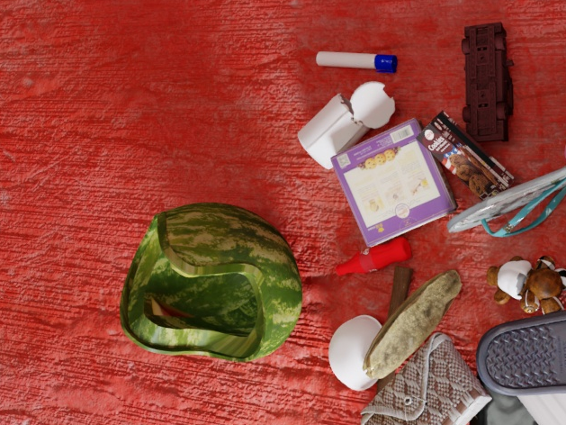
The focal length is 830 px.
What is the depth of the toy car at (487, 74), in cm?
119.0
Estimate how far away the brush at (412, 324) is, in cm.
117.4
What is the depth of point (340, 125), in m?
1.221
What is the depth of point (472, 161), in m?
1.147
